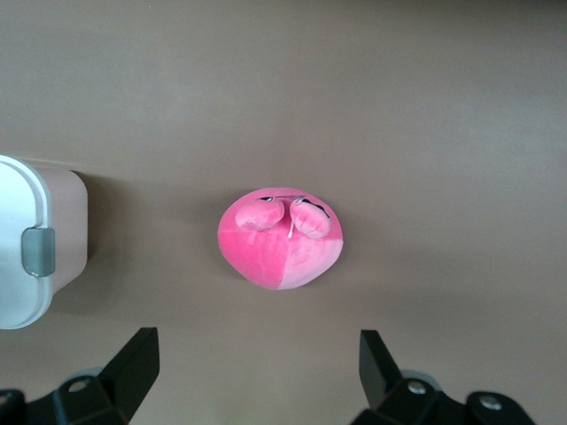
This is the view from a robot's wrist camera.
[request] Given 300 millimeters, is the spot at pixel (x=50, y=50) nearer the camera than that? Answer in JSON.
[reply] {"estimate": false}
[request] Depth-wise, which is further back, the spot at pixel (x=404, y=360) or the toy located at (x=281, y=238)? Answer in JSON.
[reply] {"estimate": "spot at pixel (x=404, y=360)"}
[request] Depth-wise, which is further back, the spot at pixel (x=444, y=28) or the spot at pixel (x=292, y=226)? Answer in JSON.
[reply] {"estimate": "spot at pixel (x=444, y=28)"}
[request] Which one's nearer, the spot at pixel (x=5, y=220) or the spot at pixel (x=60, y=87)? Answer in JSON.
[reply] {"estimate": "spot at pixel (x=5, y=220)"}
